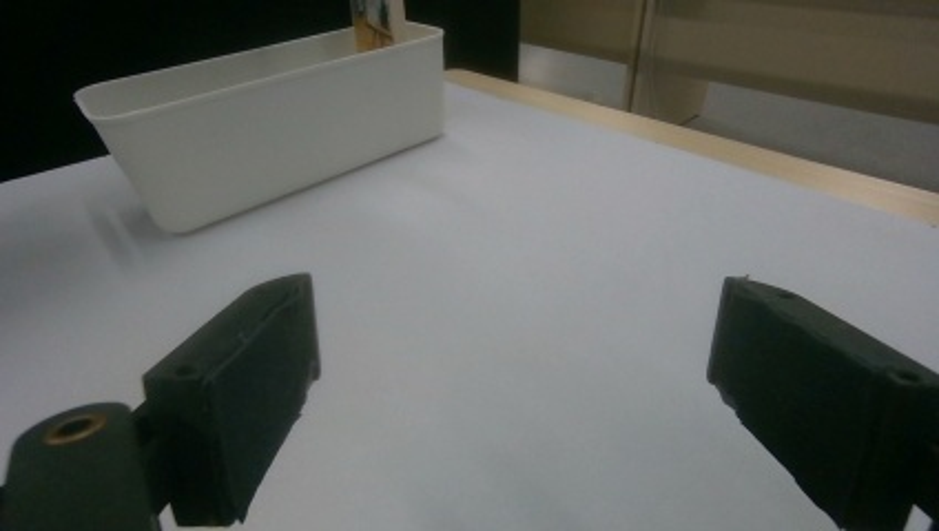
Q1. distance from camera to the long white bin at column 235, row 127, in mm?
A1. Somewhere near 343 mm.

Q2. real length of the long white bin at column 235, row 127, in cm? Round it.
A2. I'd guess 26 cm.

